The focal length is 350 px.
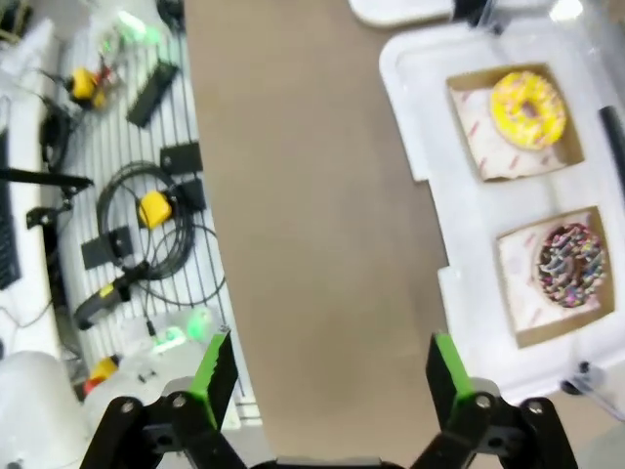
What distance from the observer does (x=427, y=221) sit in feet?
1.280

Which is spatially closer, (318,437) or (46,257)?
(318,437)

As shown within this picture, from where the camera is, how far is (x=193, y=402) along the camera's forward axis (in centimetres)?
9.4

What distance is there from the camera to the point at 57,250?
700 mm

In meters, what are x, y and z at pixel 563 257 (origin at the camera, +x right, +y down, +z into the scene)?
(0.270, 0.017, 0.314)

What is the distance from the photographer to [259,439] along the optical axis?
716 mm

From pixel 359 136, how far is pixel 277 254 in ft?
0.570

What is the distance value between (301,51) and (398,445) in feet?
1.744

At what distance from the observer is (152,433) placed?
0.087 metres

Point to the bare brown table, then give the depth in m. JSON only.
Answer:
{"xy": [312, 194], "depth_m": 0.420}

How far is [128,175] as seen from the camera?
0.620 m

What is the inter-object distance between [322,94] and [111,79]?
571 mm

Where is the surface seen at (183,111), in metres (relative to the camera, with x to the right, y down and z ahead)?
(-0.254, -0.254, 0.629)

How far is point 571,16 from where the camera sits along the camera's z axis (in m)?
0.327

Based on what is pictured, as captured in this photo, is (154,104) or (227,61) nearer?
(227,61)

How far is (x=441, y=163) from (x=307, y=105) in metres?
0.180

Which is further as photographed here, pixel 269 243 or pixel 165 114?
pixel 165 114

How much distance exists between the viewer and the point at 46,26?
0.681m
